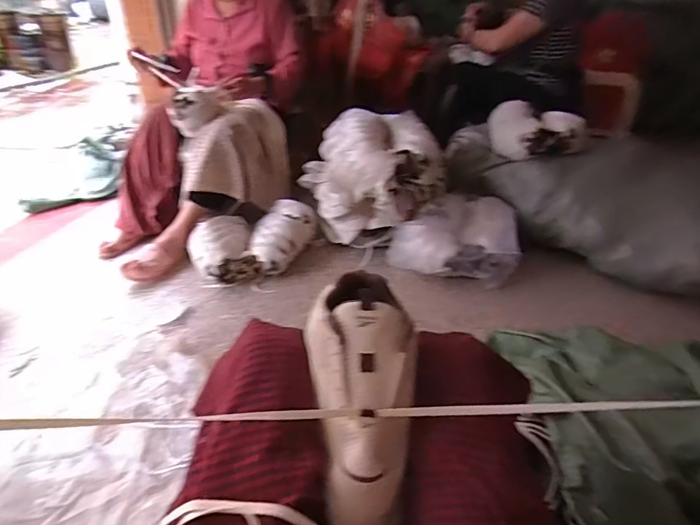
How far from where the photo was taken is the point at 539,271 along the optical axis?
150.8 cm

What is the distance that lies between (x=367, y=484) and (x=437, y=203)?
1.034m

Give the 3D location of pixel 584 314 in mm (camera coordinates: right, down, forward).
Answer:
(745, 167, 1443)

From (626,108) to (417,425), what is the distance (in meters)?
1.951

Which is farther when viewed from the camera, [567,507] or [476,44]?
[476,44]

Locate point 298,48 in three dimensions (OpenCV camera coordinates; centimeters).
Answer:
(-17.4, -70.7, 141.4)

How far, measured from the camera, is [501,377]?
0.516m

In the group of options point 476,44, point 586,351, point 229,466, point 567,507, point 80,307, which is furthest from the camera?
point 476,44

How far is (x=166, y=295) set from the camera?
122.9 centimetres

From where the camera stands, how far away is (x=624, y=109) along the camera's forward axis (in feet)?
6.145

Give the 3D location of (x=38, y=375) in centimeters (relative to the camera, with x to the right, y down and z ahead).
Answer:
(-72.6, 26.3, 95.4)

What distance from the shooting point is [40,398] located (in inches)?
35.21

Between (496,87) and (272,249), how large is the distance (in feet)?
3.805

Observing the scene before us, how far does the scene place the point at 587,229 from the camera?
4.118ft

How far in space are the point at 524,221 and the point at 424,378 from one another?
1088 millimetres

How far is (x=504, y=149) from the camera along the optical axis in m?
1.469

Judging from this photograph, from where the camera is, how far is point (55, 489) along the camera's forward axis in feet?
2.393

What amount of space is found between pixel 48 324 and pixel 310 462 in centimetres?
103.6

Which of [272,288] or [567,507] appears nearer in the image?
[567,507]

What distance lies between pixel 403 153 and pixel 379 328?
3.034ft

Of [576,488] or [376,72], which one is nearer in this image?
[576,488]

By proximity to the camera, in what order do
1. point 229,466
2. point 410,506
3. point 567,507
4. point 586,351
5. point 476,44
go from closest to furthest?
point 229,466, point 410,506, point 567,507, point 586,351, point 476,44

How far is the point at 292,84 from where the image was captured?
1.463m
